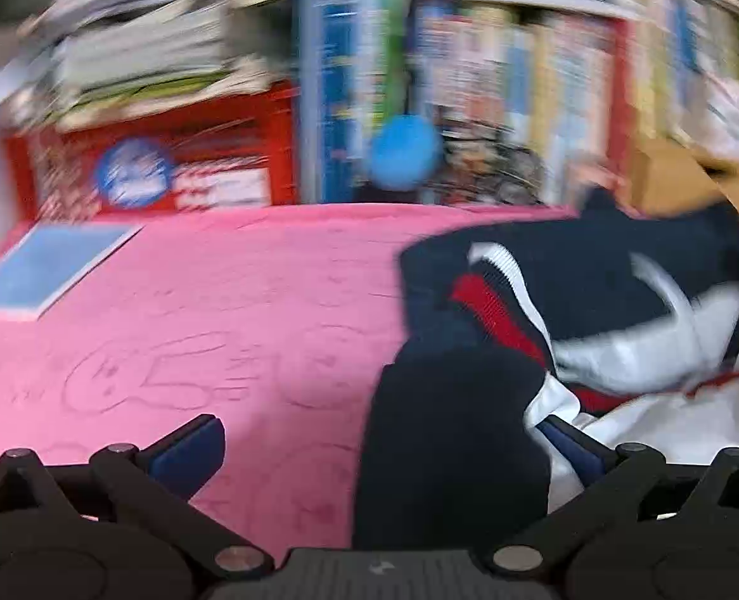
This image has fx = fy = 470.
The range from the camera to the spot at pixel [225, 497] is 18cm.
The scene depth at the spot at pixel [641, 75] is 45cm.
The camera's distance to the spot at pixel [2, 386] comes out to 23cm.
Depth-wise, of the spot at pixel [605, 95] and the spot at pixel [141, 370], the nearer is the spot at pixel [141, 370].
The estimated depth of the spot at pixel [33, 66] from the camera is 38cm.
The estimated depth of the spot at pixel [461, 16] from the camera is 41cm.
